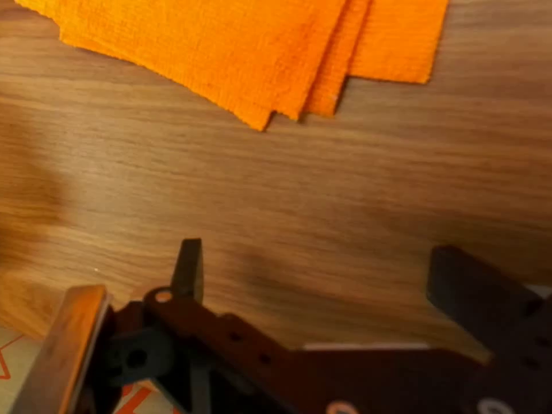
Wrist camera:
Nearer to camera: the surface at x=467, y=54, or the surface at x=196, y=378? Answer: the surface at x=196, y=378
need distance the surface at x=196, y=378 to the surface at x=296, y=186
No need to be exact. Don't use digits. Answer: one hundred two millimetres
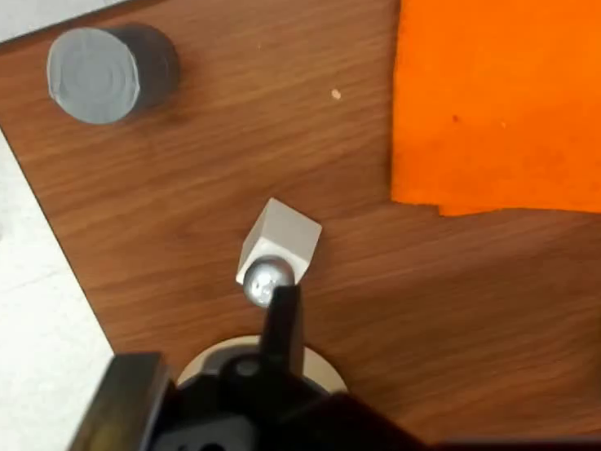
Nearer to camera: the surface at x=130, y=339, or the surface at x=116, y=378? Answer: the surface at x=116, y=378
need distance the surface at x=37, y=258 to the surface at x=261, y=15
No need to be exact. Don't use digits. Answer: one thousand sixteen millimetres
